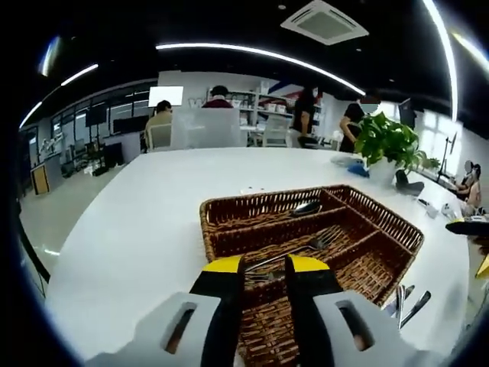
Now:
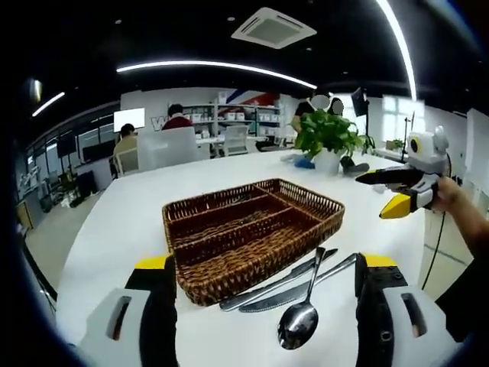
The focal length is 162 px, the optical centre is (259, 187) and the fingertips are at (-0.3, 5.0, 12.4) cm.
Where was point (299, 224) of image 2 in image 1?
[378, 250]
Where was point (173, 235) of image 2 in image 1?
[217, 251]
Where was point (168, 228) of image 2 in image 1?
[209, 236]
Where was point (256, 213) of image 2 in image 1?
[326, 229]
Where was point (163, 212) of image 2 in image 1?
[202, 210]
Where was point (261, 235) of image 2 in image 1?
[344, 264]
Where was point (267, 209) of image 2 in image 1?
[338, 225]
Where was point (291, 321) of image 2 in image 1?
out of view
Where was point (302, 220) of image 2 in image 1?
[381, 246]
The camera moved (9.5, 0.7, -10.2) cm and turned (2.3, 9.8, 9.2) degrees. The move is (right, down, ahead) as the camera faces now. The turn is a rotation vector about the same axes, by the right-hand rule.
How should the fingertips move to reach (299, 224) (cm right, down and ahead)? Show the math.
Same point in image 1: (378, 250)
Lens distortion: too large to triangulate
Estimated depth: about 32.6 cm
Right of the camera: about 8.5 cm
Down from the camera: about 7.6 cm
Offset = (right, down, depth) - fingertips = (8.5, 7.6, 32.6) - (-0.3, 5.0, 12.4) = (8.8, 2.6, 20.2) cm
Between the fingers? no
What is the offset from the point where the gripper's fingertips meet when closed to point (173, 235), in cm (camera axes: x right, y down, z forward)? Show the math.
Same point in image 1: (217, 251)
Lens distortion: large, but it mostly cancels out here
With the camera's turn undone = (217, 251) rotated by (-2.3, -9.8, -9.2) degrees = (197, 271)
Shift in y = 271 - 235 = 36 px
Pixels from centre = 271 - 187 = 84 px
Depth = (focal length * move down - pixels from centre * move ahead) / shift = (162 * 0.7 - 84 * (-10.2)) / 36 = (113.4 - (-856.8)) / 36 = 970.2 / 36 = 27.0 cm
Right of the camera: about -16.5 cm
Down from the camera: about 9.2 cm
Offset = (right, down, depth) - fingertips = (-16.5, 9.2, 27.0) - (-0.3, 5.0, 12.4) = (-16.2, 4.2, 14.6) cm
Between the fingers? no
